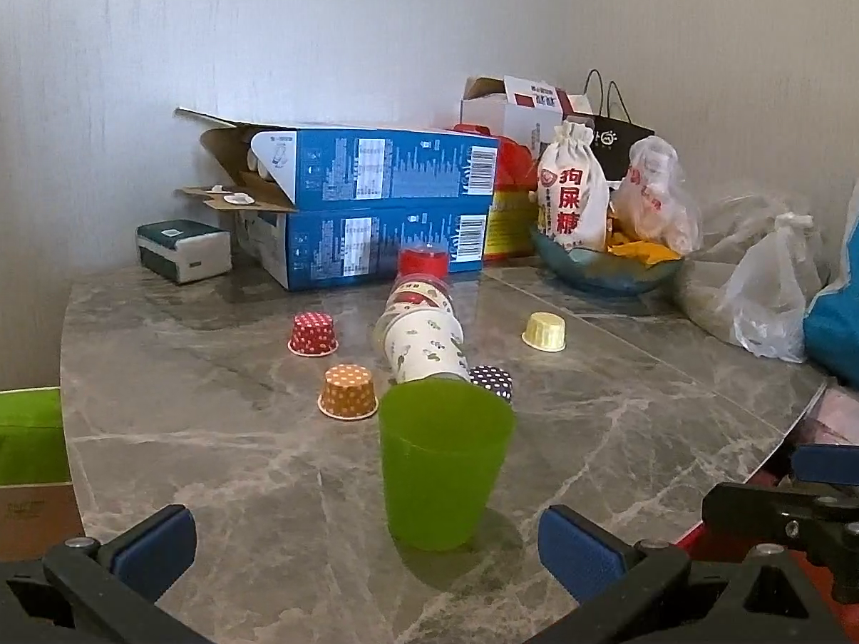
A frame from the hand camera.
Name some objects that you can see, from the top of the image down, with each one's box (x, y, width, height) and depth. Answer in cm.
white drawstring bag: [536, 121, 73, 131]; 65.4 cm
blue cardboard box: [185, 123, 313, 167]; 60.9 cm
clear plastic bag: [612, 136, 90, 119]; 63.5 cm
clear plastic bag: [675, 195, 148, 167]; 58.2 cm
blue glass bowl: [531, 229, 152, 66]; 67.1 cm
white patterned paper cup: [384, 309, 85, 74]; 40.9 cm
red paper baking cup: [288, 312, 50, 45]; 50.3 cm
yellow paper baking cup: [522, 312, 43, 40]; 53.6 cm
black polka dot baking cup: [470, 365, 43, 39]; 41.8 cm
green plastic cup: [379, 377, 136, 174]; 29.7 cm

